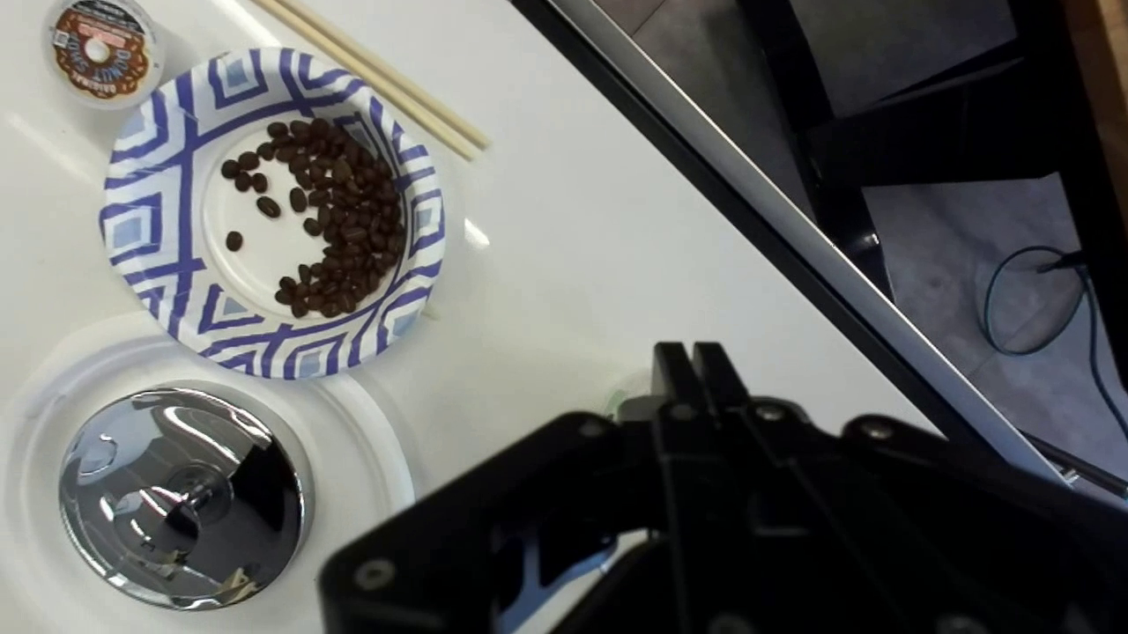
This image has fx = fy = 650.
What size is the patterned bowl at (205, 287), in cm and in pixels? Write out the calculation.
Actual span ≈ 14.9 cm
Edges: (158, 90), (391, 343)
Span in the image = √((391 − 158)² + (343 − 90)²) = 344 px
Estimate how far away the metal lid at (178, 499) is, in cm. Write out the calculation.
Actual span ≈ 12.8 cm
Edges: (65, 524), (306, 471)
Span in the image = √((306 − 65)² + (524 − 471)²) = 247 px
Depth = focal length × actual span ÷ span in the image = 650 × 12.8 ÷ 247 = 33.7 cm
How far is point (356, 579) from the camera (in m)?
0.08
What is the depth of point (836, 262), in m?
0.38
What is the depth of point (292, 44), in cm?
32.5
